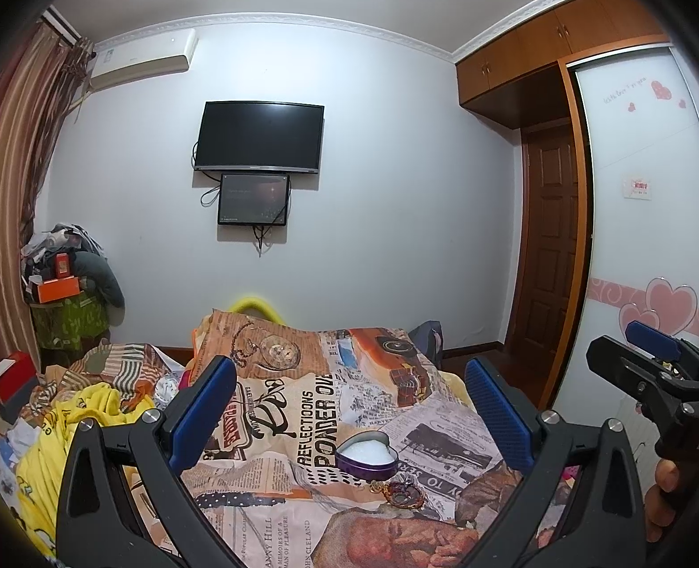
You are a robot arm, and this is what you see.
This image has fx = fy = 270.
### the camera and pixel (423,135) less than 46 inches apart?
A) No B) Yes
A)

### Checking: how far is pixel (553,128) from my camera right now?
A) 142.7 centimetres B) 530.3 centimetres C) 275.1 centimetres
A)

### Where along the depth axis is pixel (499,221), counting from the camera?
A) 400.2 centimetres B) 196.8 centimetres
B)

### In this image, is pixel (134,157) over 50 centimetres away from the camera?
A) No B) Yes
B)

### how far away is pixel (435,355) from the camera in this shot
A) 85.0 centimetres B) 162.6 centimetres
B)

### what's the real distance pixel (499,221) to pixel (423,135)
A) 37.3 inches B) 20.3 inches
A)

